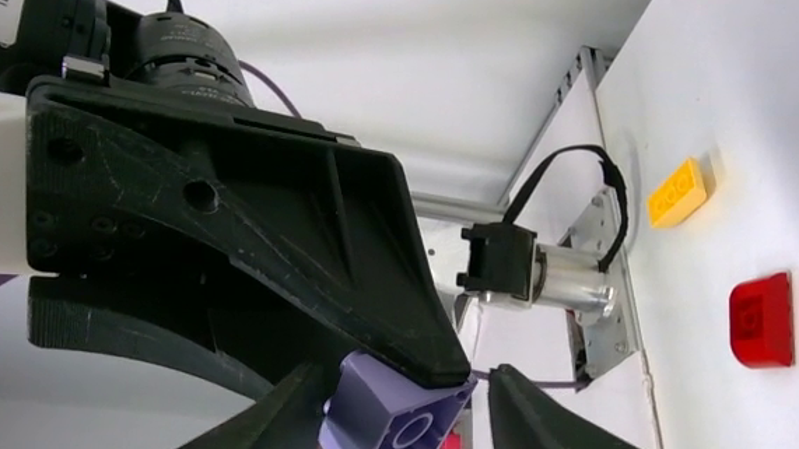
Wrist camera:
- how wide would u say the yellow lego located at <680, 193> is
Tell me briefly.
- Close to 3.5 centimeters.
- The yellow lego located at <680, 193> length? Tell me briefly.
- I'd guess 6.1 centimeters.
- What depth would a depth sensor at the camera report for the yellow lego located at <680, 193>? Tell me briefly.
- About 46.4 centimeters from the camera.
